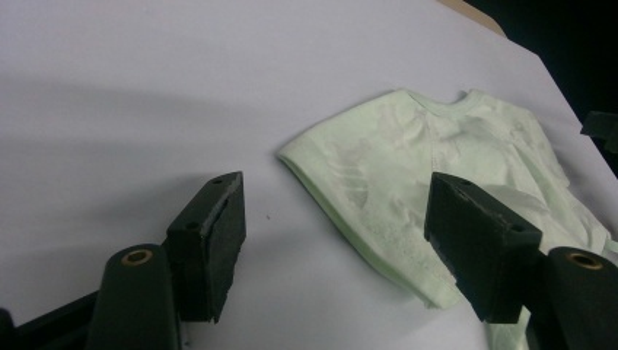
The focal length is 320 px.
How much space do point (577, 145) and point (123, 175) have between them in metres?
0.51

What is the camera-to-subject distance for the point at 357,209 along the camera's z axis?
0.456 ft

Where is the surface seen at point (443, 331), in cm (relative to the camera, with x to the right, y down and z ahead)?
(6.1, 7.1, 14.2)

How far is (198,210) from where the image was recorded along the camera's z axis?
7.1cm

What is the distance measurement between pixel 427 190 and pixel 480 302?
10.2cm

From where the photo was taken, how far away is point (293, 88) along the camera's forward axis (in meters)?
0.16

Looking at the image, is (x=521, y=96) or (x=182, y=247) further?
(x=521, y=96)

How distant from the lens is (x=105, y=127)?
0.332 feet

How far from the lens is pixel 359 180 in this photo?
148 mm

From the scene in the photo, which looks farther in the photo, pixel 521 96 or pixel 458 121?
pixel 521 96

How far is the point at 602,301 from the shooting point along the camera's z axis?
51mm

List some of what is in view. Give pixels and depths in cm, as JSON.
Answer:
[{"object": "sleeve", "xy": [379, 175], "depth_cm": 15.5}]

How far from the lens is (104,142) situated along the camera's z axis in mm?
99

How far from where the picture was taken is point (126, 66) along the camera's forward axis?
0.373 feet

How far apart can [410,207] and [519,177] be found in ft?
0.44

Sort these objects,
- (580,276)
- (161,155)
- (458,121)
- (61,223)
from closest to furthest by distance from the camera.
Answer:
(580,276) < (61,223) < (161,155) < (458,121)

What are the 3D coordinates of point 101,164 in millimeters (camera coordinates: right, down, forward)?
(-63, -3, 96)
